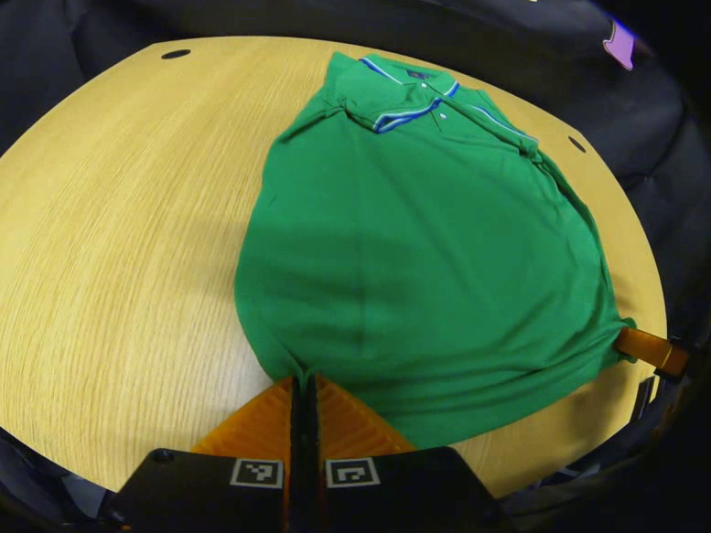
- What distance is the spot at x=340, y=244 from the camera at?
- From where the picture was taken, the spot at x=340, y=244 is about 17.9 cm away.
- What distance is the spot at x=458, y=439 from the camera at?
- From where the picture was taken, the spot at x=458, y=439 is about 13.8 cm away.
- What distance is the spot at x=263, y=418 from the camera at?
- From where the picture was taken, the spot at x=263, y=418 is about 9.9 cm away.
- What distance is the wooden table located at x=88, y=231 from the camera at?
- From where the picture was taken, the wooden table located at x=88, y=231 is about 14.0 cm away.
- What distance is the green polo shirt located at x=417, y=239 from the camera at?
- From where the picture was taken, the green polo shirt located at x=417, y=239 is about 19.3 cm away.
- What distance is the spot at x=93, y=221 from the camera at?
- From where the picture was taken, the spot at x=93, y=221 is about 14.5 cm away.
